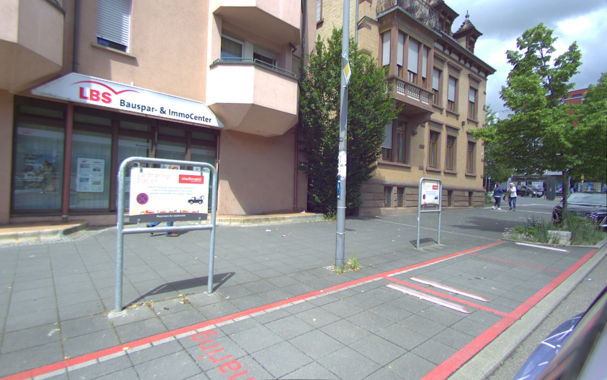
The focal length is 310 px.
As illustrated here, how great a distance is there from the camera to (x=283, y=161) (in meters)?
12.2

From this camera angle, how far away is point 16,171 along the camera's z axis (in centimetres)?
741

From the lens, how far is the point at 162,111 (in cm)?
851

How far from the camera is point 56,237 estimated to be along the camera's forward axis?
650 centimetres

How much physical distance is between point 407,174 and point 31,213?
14123 millimetres

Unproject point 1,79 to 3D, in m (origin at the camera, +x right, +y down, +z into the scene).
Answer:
(-5.80, -1.99, 6.10)

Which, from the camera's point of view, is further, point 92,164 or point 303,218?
point 303,218

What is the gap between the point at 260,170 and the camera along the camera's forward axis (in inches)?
450

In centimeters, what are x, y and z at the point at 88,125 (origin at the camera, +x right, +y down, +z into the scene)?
(-545, -152, 809)

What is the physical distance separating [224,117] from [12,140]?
197 inches

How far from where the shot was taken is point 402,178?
49.8 ft

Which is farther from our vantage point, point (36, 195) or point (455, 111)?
point (455, 111)

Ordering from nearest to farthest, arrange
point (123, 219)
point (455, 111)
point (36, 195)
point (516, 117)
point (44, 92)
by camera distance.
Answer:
point (123, 219), point (44, 92), point (36, 195), point (516, 117), point (455, 111)

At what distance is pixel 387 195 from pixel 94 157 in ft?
37.9

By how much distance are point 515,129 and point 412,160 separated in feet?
19.6

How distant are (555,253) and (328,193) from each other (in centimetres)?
701

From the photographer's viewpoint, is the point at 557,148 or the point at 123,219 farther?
the point at 557,148

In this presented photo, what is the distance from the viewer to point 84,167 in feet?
26.7

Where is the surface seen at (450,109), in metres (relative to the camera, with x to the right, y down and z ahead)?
(8.79, -4.27, 18.21)

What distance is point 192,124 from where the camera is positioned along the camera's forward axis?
9.75 metres

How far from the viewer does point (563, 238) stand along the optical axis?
881 centimetres

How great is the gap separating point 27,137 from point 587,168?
51.7 feet

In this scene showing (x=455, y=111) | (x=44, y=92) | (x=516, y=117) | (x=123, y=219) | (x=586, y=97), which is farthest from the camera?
(x=455, y=111)
